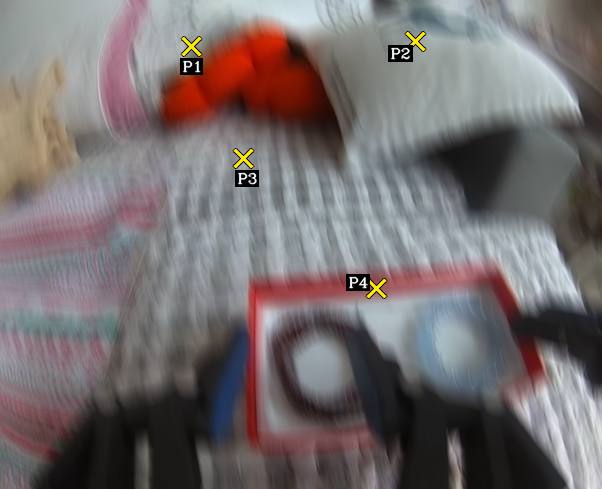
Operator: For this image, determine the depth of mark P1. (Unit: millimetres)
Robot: Its depth is about 518 mm.
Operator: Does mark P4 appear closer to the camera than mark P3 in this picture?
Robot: Yes.
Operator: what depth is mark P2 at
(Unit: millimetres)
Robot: Roughly 288 mm.
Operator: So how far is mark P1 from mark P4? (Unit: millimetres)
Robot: Just about 728 mm.
